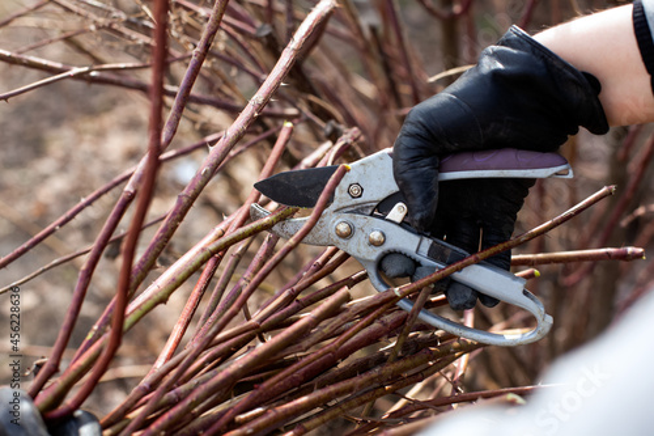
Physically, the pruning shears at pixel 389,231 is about 202 millimetres in length.
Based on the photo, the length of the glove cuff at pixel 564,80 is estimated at 91 millimetres.
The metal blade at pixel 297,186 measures 22 millimetres across.
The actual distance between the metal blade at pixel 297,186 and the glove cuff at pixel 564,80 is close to 182 millimetres.
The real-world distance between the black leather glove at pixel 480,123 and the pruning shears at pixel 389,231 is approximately 88 millimetres.
